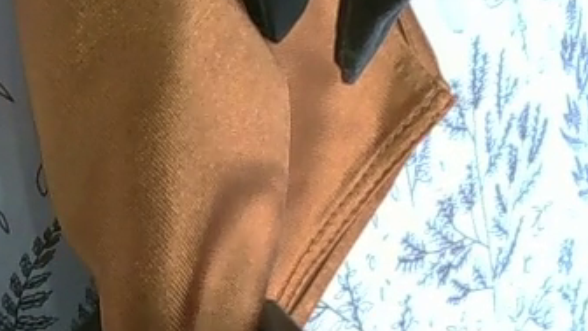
Input: How far is the cloth at (x=216, y=165) from the end of the gripper fingers, in centimetres?
Output: 4.1 cm
